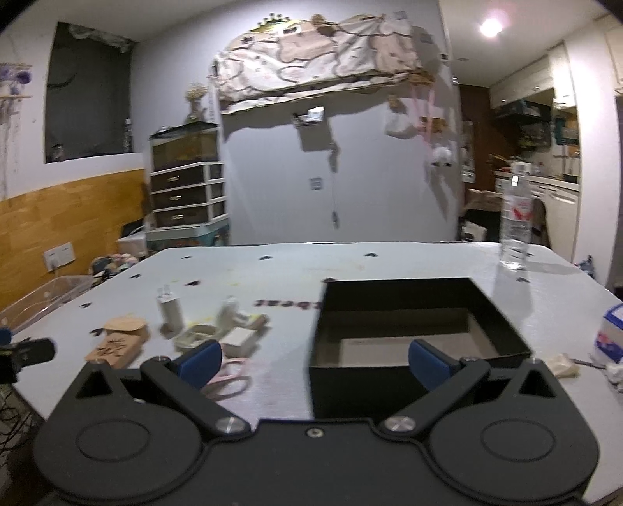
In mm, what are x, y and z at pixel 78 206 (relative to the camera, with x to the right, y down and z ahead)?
(-1091, -290, 965)

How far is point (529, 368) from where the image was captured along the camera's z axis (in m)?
0.07

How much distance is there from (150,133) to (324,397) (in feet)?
5.53

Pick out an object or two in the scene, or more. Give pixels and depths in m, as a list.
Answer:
- empty black box (409, 311): 0.351 m

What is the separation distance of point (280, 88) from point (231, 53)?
36.6 cm

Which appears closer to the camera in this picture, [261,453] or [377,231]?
[261,453]

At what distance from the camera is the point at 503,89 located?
2.12m

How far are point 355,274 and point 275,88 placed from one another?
1025 mm

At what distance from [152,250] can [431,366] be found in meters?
1.39

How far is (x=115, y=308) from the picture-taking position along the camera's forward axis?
1.523ft

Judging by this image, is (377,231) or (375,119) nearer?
(375,119)

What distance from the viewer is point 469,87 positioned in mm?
2506

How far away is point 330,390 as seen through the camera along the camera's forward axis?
0.691 feet

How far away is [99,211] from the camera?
1.10 metres

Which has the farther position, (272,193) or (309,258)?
(272,193)

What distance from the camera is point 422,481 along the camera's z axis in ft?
0.12

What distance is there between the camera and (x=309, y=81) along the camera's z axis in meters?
1.07

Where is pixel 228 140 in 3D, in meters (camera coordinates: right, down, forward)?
(-0.434, -0.633, 1.272)
